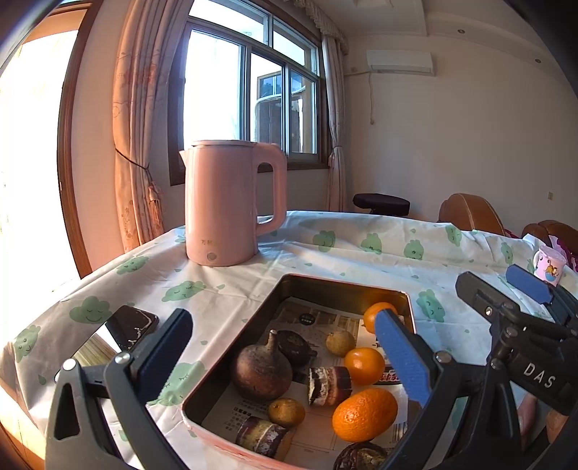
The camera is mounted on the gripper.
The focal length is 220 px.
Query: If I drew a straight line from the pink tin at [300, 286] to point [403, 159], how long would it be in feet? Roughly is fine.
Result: 8ft.
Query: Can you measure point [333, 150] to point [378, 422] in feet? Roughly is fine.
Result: 8ft.
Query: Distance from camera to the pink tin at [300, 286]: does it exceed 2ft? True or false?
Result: False.
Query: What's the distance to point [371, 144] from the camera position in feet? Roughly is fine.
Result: 7ft.
